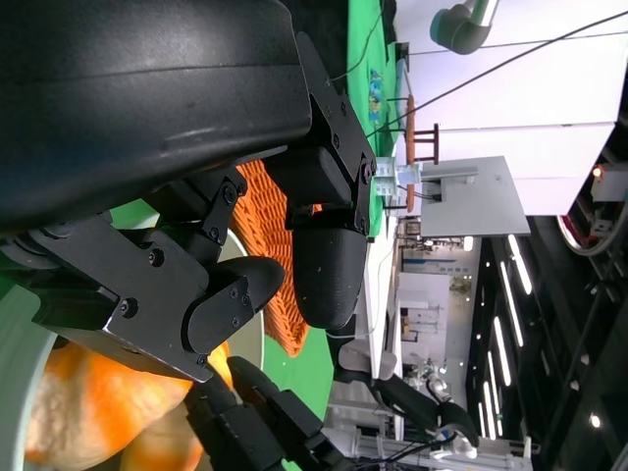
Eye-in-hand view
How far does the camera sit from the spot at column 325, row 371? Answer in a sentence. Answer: It's 0.851 meters away.
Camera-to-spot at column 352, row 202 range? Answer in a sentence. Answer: Its depth is about 0.133 meters.
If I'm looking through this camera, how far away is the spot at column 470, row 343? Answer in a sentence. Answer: It's roughly 5.985 meters from the lens.
